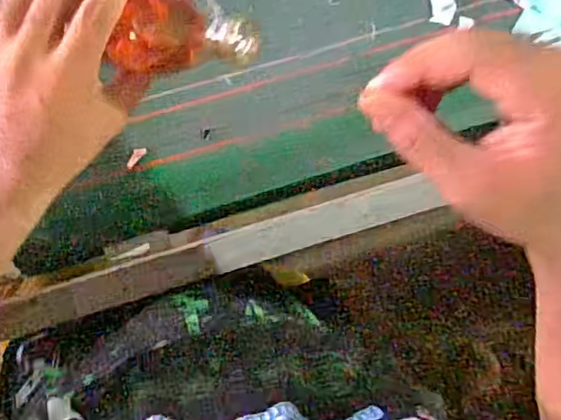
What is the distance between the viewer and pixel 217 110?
0.580m

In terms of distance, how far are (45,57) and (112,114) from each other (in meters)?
0.068

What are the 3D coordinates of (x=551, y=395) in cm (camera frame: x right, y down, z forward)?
(15.6, 10.9, 38.2)

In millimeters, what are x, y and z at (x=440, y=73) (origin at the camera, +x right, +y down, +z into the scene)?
(69, -61, 282)

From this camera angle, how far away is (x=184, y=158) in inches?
22.96

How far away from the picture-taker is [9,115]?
339 mm

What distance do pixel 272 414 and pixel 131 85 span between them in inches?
8.75

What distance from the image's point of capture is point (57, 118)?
0.344 m

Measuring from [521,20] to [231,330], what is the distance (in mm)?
422

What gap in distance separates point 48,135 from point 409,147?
206 millimetres

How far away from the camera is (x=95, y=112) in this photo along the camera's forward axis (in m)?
0.368

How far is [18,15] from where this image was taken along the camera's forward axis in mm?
326

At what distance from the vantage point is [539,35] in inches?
25.47

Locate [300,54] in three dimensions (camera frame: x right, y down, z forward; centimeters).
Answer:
(1.6, -15.3, 60.1)

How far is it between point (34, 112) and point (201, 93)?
256 mm

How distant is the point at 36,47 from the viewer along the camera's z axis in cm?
32.3

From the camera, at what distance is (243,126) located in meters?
0.586

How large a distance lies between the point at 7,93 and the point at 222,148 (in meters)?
0.273
